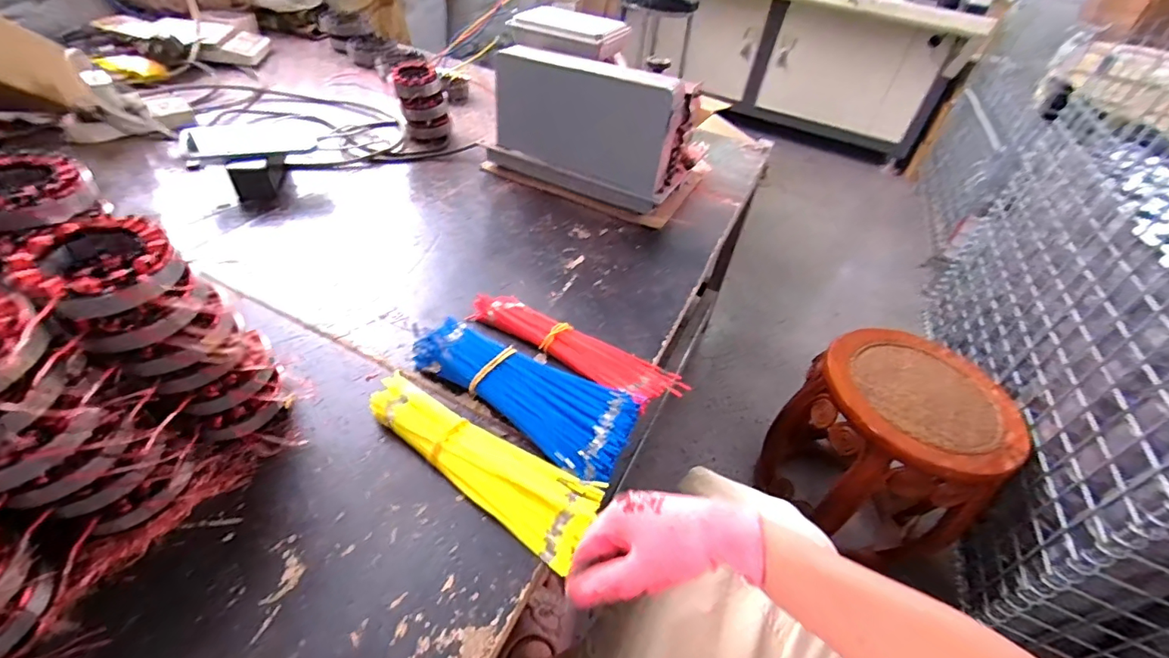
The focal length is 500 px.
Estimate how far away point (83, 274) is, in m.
0.329
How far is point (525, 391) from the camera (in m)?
0.487
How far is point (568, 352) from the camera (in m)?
0.563
